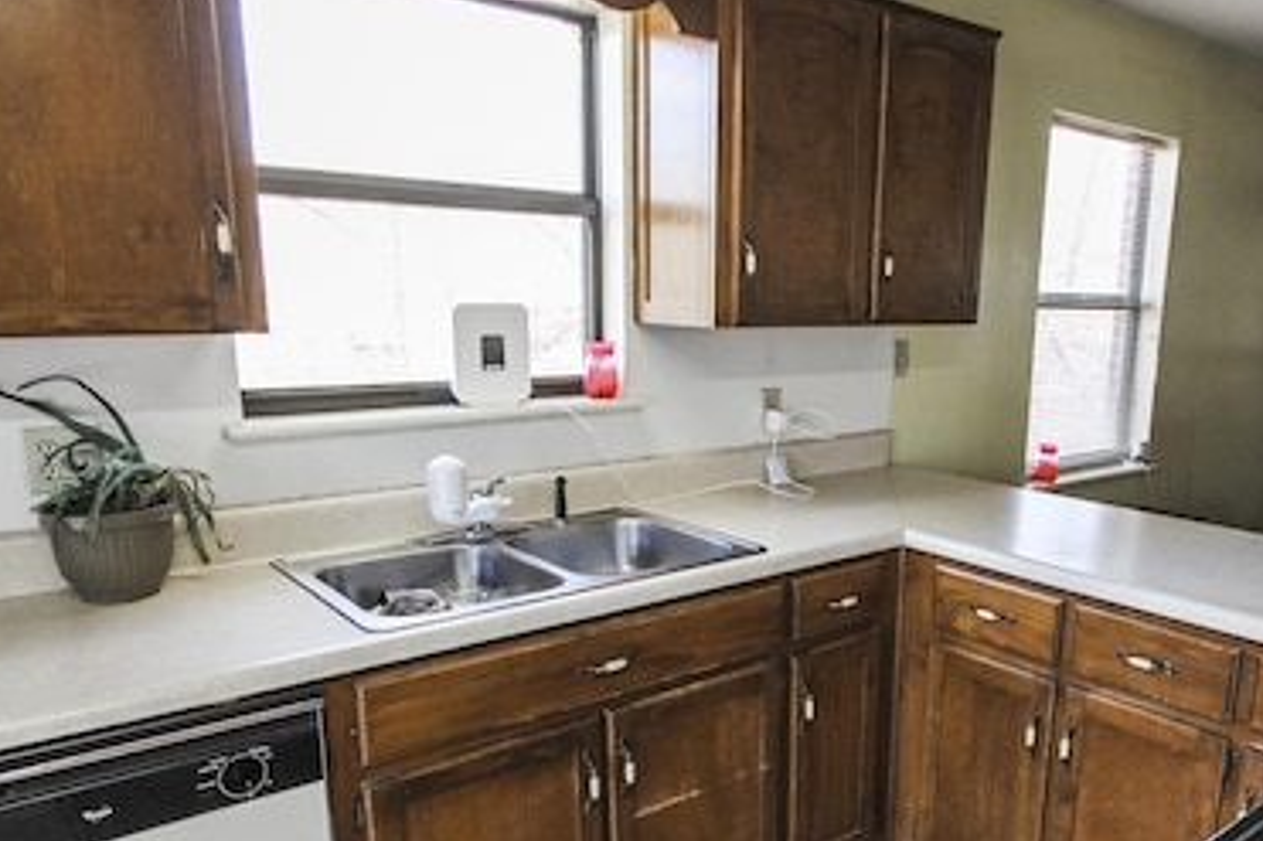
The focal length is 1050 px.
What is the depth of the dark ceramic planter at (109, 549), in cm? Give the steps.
Opposite edges: (42, 526), (177, 526)
Real size ≈ 22.0 cm
Apparent size = 177 − 42 = 135 px
Distance = focal length × real size / apparent size = 1050 × 22.0 / 135 = 171.1 cm
